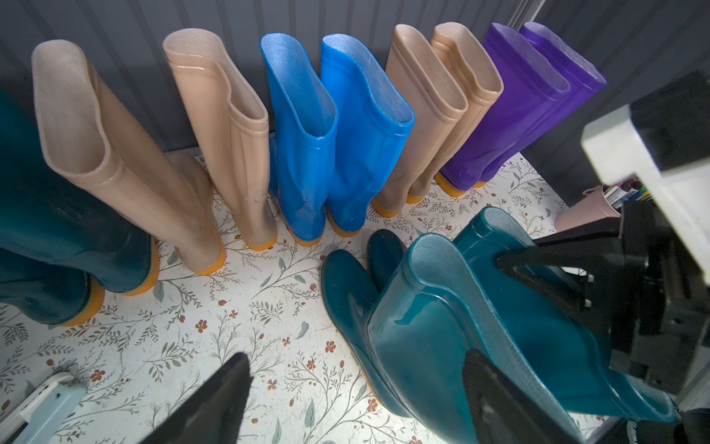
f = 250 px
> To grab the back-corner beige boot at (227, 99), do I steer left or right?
left
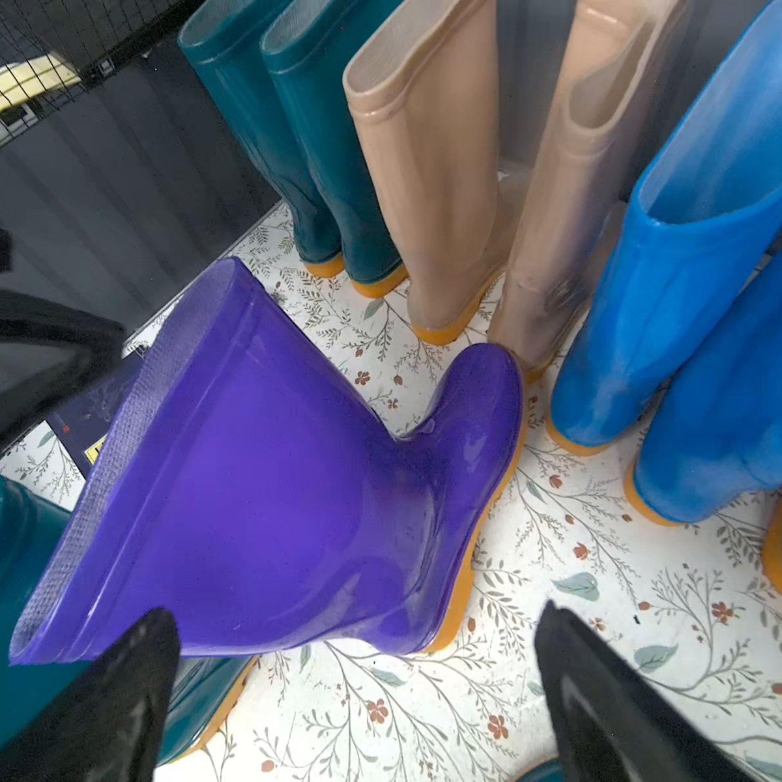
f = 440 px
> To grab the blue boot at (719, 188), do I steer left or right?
right
